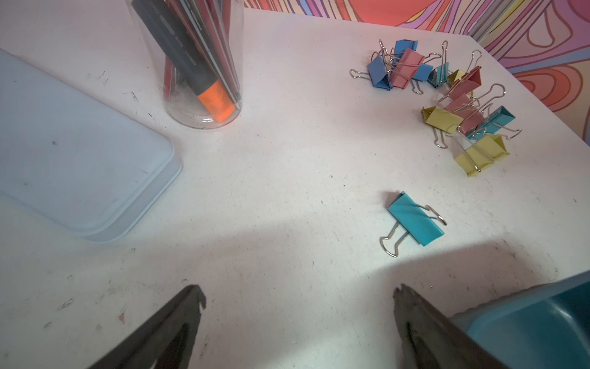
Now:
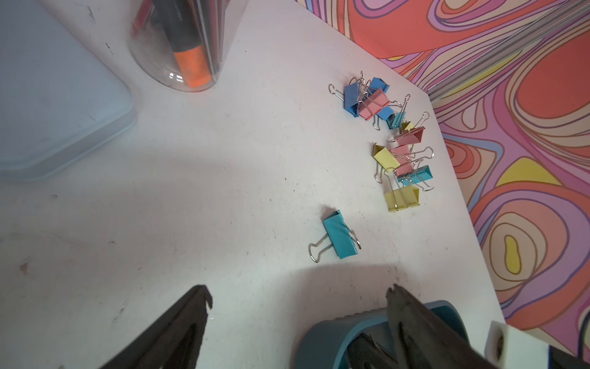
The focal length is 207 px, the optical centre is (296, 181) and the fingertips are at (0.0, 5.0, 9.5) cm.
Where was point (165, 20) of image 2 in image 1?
[184, 72]
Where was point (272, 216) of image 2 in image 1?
[328, 217]
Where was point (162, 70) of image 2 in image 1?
[194, 117]
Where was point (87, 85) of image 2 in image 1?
[137, 147]
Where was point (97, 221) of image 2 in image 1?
[169, 263]
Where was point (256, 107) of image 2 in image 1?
[283, 117]
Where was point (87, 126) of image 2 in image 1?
[142, 180]
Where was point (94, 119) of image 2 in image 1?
[146, 172]
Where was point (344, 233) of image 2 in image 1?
[419, 215]
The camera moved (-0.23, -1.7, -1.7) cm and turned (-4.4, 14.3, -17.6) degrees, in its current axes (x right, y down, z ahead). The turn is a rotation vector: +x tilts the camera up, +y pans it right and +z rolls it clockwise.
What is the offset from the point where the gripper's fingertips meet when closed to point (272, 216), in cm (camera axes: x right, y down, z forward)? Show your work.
Match in image 1: (328, 217)
Lens distortion: small, but non-square pixels can throw off triangulation
Depth by eye ≈ 23.1 cm
Right of the camera ≈ -2.6 cm
Down from the camera ≈ 3.6 cm
From the fingertips = (right, down, depth) - fingertips = (-2.6, 3.6, 23.1) - (0.0, 5.0, 9.5) = (-2.6, -1.4, 13.6) cm
If I closed now, would that point be between the fingertips? no
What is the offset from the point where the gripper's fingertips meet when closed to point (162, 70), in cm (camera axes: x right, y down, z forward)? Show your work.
Match in image 1: (194, 117)
Lens distortion: small, but non-square pixels can throw off triangulation
Depth by eye ≈ 19.8 cm
Right of the camera ≈ -12.9 cm
Down from the camera ≈ -10.0 cm
From the fingertips = (right, down, depth) - fingertips = (-12.9, -10.0, 19.8) - (0.0, 5.0, 9.5) = (-12.9, -15.0, 10.3) cm
If I closed now, would that point be between the fingertips? no
